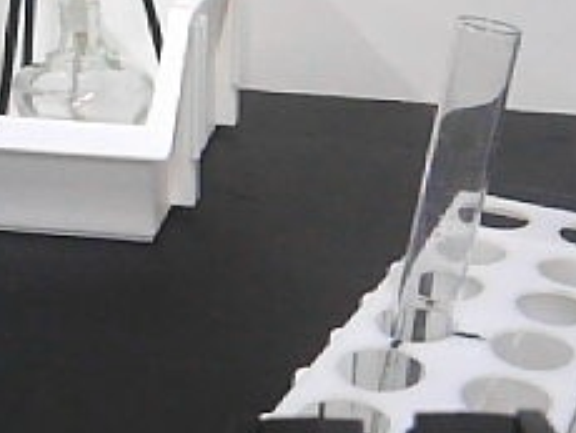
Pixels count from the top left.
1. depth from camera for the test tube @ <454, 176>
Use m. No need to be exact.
0.33
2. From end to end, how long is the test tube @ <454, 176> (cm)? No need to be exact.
9
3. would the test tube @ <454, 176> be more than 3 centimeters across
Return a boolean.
false
